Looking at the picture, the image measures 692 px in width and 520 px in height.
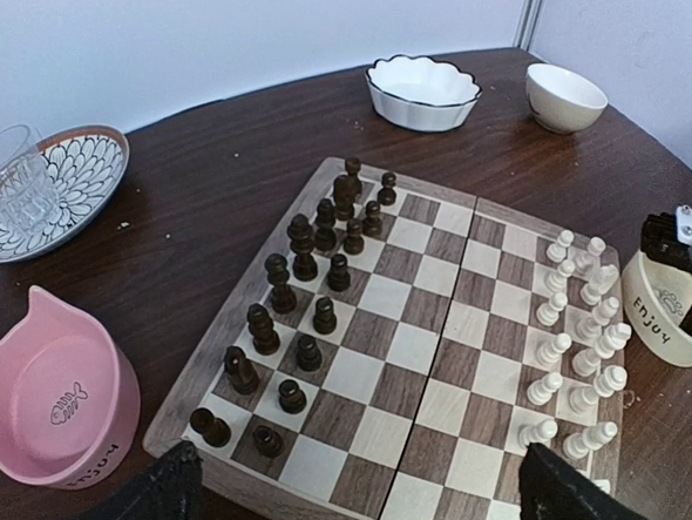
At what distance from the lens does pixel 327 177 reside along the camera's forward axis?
1.128ft

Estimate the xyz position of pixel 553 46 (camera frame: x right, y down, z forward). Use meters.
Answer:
(0.423, -0.442, 0.656)

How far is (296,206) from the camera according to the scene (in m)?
0.321

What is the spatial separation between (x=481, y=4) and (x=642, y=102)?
346 mm

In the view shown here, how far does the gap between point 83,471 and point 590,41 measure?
91.7 centimetres

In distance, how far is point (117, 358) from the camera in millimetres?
219

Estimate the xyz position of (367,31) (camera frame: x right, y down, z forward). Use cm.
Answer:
(3.1, -35.5, 54.4)

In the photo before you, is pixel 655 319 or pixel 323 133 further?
pixel 323 133

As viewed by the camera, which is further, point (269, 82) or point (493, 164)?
point (269, 82)

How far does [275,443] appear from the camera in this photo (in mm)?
191

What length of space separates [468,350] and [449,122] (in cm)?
28.5

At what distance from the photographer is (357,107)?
47.0cm

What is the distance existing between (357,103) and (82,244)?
1.176 feet

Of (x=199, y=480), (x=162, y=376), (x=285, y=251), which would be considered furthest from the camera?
(x=285, y=251)

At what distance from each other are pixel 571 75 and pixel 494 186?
26.2 centimetres

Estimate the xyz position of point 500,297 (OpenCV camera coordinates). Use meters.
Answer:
(0.111, 0.027, 0.268)

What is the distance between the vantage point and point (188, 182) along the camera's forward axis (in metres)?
0.377

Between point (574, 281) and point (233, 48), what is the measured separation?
1.595ft

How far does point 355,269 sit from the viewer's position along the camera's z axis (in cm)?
28.2

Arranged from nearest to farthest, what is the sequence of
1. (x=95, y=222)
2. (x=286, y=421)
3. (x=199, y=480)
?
(x=199, y=480) < (x=286, y=421) < (x=95, y=222)

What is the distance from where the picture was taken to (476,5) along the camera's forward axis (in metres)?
0.592

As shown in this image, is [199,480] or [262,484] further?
[262,484]

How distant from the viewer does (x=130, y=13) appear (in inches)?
14.21
